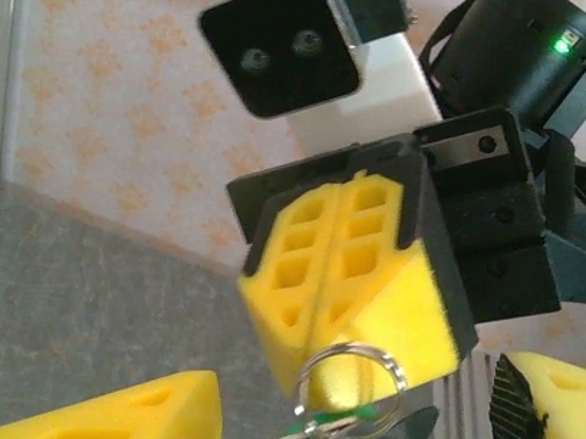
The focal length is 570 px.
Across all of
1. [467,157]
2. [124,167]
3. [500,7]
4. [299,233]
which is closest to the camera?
[299,233]

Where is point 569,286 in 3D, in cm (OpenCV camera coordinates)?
(13.4, 3.3, 26.5)

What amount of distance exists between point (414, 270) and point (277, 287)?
0.036 metres

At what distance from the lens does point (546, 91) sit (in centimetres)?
22.4

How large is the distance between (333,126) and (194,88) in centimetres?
56.6

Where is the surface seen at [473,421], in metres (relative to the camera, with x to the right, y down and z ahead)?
(0.234, 0.261, 0.731)

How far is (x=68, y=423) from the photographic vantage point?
0.247ft

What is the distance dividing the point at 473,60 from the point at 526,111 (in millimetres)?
31

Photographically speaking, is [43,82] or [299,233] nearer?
[299,233]

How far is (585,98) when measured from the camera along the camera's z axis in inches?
9.32

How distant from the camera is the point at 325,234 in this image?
0.149m

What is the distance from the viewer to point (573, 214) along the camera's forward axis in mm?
256

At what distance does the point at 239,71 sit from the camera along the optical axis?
0.174 meters

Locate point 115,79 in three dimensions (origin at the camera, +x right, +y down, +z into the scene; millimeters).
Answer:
(-229, -183, 745)

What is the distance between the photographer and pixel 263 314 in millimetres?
136

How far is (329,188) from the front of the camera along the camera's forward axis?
0.543 ft

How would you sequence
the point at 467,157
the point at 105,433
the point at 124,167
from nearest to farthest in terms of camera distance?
1. the point at 105,433
2. the point at 467,157
3. the point at 124,167

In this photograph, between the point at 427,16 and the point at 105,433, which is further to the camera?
the point at 427,16

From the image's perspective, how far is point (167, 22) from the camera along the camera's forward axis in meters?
0.690

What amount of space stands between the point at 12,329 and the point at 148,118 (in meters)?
0.299

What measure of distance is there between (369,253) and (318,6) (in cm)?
7.2

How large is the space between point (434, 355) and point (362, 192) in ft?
0.159

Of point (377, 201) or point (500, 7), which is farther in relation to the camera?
point (500, 7)
